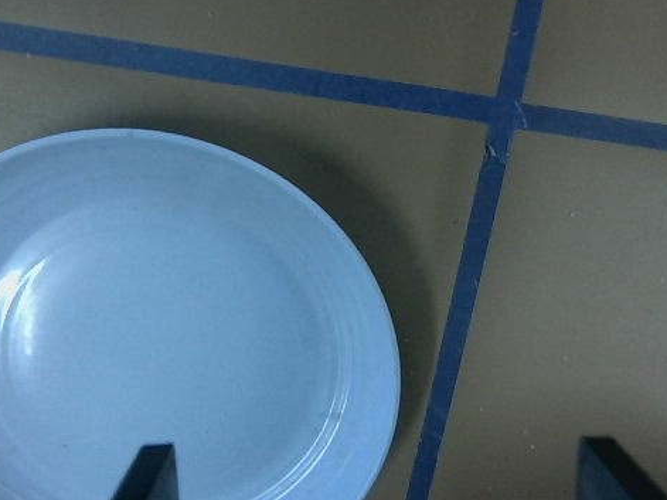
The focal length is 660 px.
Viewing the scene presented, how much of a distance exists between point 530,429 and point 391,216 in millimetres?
115

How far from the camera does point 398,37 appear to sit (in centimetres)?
23.8

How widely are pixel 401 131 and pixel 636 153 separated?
92mm

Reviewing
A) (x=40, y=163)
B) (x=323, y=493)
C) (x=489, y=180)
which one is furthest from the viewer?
(x=323, y=493)

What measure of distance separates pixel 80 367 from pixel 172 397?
0.039 metres

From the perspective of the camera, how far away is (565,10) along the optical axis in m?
0.237

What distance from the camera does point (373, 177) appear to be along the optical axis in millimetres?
254

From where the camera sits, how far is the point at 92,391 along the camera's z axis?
0.274m

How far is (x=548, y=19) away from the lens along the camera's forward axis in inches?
9.38

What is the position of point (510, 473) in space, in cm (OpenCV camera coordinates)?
(7.8, 9.9, 29.8)

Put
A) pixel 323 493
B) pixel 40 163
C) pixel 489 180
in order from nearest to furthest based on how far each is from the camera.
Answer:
pixel 40 163 → pixel 489 180 → pixel 323 493

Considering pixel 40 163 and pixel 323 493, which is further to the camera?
pixel 323 493

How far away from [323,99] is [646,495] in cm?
16.9

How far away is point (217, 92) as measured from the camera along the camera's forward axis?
0.242 meters

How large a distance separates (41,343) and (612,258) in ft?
0.763

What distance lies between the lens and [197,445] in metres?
0.283

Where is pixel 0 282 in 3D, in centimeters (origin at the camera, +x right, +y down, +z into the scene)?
(-12.9, 1.3, 25.5)

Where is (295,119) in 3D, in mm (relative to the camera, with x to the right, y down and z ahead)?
(-14, -49, 246)

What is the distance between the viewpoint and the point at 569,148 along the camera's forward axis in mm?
253

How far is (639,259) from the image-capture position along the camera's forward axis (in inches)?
10.59

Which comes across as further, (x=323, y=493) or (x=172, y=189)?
(x=323, y=493)

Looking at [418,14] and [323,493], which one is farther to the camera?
[323,493]
